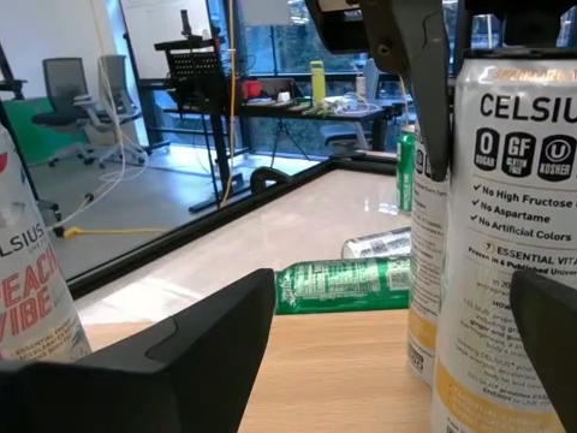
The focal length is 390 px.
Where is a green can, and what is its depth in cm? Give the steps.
Position in the image: (352, 284)
Edge pixels: (341, 260), (344, 311)
Size in pixels = sqrt((344 - 341)**2 + (311 - 260)**2) = 51 px
Physical size ~ 4.1 cm
Distance from the camera = focal length * physical size / size in pixels = 390 * 4.1 / 51 = 31.4 cm
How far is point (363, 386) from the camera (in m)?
0.22
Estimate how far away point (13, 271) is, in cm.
18.7
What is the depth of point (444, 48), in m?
0.12
